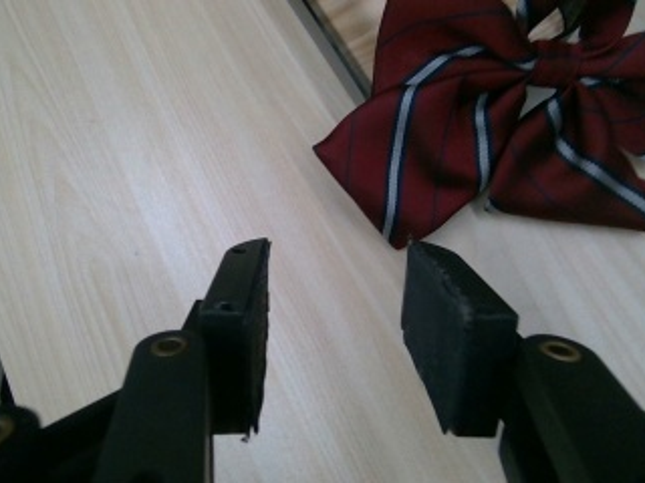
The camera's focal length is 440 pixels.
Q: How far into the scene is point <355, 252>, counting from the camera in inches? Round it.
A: 8
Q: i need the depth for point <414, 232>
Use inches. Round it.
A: 8
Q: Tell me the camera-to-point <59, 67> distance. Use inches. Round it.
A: 10
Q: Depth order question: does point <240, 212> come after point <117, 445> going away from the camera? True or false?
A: True
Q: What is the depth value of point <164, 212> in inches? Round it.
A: 9
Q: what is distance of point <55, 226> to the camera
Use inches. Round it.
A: 9
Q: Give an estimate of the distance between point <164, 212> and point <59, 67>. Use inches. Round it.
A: 5
